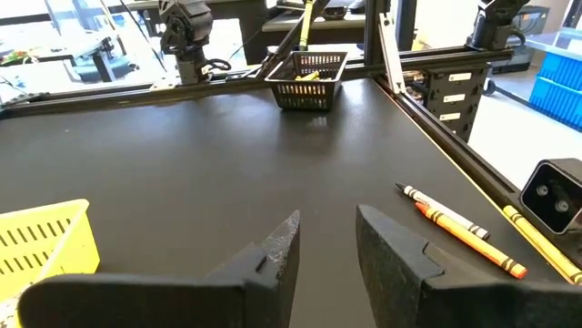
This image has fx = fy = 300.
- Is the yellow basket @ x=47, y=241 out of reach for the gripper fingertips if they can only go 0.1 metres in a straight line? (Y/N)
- Y
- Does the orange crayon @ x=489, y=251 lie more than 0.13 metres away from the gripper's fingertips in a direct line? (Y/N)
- Y
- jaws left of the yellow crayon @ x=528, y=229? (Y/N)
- Y
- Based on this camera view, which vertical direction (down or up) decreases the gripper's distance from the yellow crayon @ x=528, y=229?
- down
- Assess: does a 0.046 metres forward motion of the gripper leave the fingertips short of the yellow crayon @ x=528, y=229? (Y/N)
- Y
